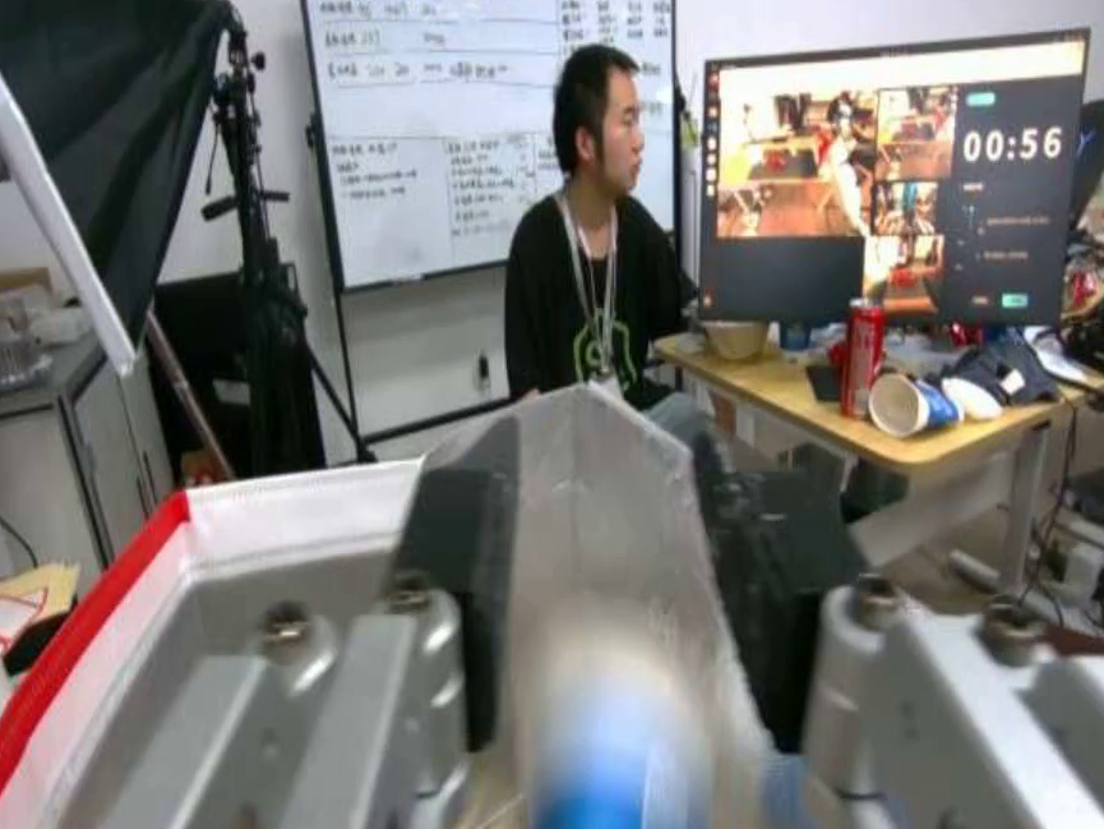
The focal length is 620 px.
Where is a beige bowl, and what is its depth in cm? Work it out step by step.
Position in the image: (733, 342)
Edges: (708, 340), (764, 342)
Size in the image = sqrt((764 - 708)^2 + (342 - 340)^2) = 56 px
Actual size: about 12.7 cm
Depth = focal length * actual size / size in the image = 620 * 12.7 / 56 = 140.6 cm
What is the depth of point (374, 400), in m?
2.56
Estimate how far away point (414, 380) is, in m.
2.61
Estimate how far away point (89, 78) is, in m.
0.89
